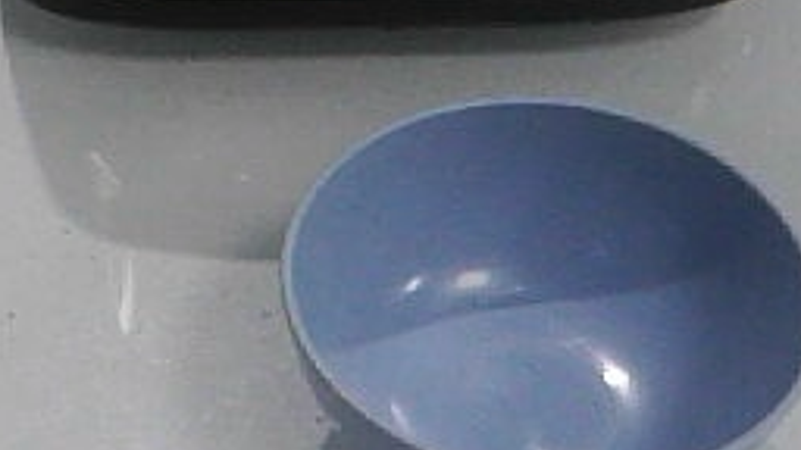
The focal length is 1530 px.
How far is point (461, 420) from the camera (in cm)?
42.6
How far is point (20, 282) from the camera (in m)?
0.46
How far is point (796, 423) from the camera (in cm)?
43.1
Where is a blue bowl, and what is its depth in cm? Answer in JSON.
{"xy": [549, 292], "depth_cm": 44.8}
